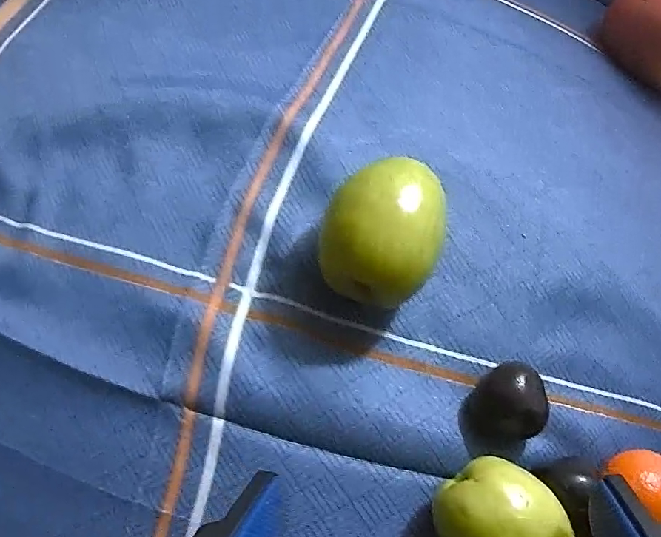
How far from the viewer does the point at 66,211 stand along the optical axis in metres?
0.154

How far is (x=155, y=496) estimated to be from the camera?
12.2 cm

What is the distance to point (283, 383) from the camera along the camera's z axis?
0.458ft

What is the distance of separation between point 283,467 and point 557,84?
225 mm

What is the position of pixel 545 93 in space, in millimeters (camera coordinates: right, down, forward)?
(104, -96, 205)

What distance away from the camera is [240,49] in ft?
0.628

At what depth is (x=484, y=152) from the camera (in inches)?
7.26

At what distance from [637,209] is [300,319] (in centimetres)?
16.9

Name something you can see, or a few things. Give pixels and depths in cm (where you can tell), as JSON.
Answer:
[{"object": "desk", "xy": [59, 165]}, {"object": "dark plum", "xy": [574, 483], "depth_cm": 11.8}, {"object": "big orange", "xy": [648, 487]}]

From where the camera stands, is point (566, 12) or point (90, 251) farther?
point (566, 12)

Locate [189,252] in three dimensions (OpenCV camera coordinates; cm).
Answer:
(-4.9, -0.7, 15.3)

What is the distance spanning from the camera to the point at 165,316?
0.144 metres

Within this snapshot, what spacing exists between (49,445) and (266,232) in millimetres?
105

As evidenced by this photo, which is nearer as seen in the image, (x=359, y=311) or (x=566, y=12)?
(x=359, y=311)

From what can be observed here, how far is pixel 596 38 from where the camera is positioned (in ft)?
0.793

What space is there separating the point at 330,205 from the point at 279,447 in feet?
0.249

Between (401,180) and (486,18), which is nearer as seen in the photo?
(401,180)

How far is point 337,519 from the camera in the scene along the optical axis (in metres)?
0.126
